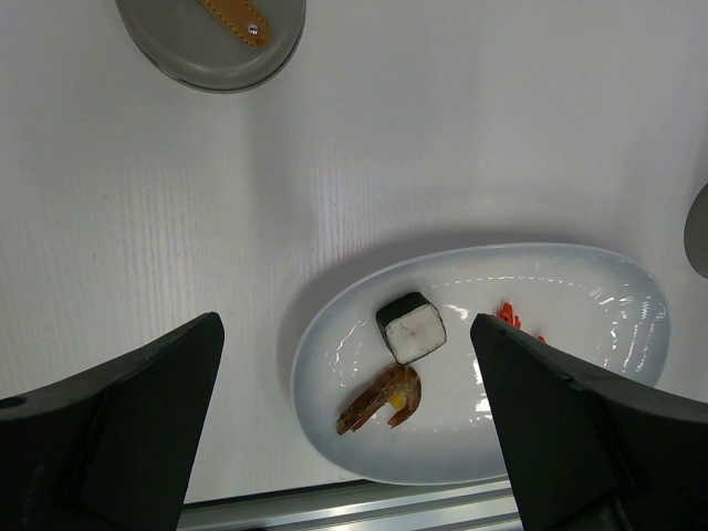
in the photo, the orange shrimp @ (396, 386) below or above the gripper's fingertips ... below
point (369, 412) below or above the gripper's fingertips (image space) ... below
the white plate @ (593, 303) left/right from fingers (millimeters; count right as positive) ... 203
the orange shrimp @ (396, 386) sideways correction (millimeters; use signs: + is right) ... 33
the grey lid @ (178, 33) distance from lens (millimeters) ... 240
